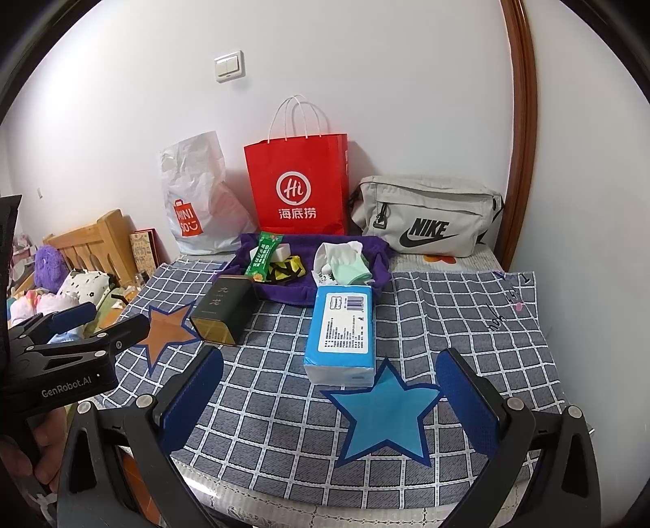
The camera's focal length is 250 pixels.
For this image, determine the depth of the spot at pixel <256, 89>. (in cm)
51.8

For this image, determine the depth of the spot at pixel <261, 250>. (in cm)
51.8

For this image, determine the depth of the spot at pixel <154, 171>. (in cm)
68.3

